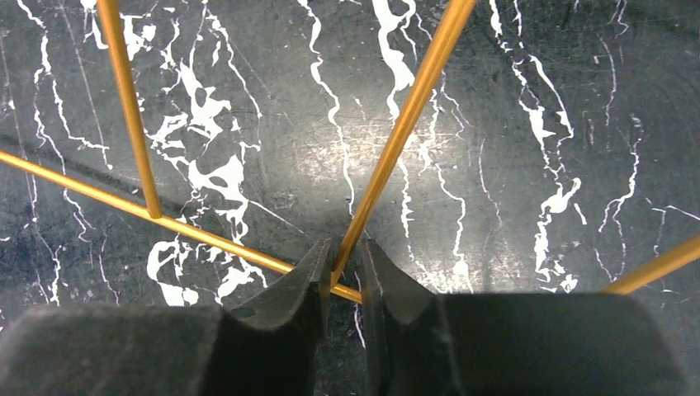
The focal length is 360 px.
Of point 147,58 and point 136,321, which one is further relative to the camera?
point 147,58

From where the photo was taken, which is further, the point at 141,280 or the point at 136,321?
the point at 141,280

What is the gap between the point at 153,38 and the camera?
0.579ft

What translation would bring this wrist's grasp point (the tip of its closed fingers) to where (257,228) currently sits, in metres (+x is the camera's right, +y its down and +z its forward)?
(-0.038, -0.004, 0.028)

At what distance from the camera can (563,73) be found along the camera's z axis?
0.561 ft

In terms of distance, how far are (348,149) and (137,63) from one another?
11.4 centimetres

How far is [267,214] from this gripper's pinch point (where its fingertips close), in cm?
4.4

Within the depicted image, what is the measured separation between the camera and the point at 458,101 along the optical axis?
0.567 feet

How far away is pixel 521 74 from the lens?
0.172 meters

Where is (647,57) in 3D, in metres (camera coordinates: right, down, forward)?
(0.142, -0.069, 0.170)

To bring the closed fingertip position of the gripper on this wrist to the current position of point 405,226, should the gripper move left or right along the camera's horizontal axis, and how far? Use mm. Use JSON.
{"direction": "right", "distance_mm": 35}

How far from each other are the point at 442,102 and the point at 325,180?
6.8 centimetres

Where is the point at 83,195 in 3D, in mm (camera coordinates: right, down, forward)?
(-135, -3, 179)

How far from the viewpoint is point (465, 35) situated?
0.564ft

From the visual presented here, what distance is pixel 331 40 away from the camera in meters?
0.174

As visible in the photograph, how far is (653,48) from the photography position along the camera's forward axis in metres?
0.169

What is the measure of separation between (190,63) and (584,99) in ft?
0.635

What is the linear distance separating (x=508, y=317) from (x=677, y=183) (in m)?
0.198

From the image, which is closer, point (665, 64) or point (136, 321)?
point (136, 321)

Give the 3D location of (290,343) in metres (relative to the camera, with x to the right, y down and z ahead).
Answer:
(-0.013, 0.031, 0.079)

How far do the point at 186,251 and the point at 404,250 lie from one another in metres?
0.109

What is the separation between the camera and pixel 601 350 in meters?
0.031

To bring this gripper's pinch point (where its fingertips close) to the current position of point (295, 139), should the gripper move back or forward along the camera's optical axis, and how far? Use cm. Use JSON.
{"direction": "forward", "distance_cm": 2.6}

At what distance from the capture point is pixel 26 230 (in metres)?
0.181

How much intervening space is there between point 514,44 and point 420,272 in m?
0.120
